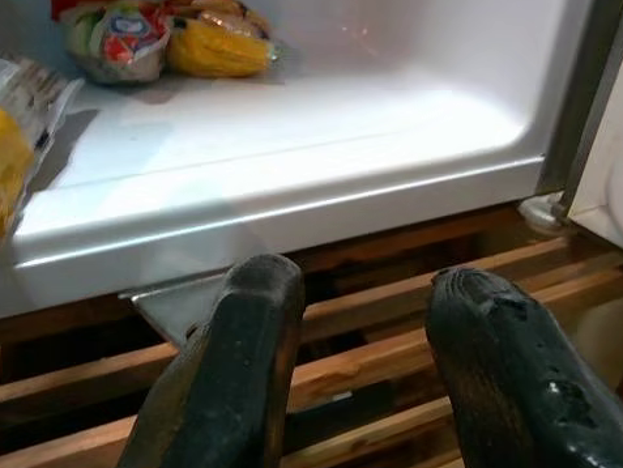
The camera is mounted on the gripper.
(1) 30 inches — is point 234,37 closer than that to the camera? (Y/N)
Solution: Y
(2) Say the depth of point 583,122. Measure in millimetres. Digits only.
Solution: 240
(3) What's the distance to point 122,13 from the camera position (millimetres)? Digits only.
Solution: 285
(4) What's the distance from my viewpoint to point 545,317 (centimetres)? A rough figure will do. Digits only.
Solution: 7
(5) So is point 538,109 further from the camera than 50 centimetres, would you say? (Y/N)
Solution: N
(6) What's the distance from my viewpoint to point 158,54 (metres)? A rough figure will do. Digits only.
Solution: 0.28
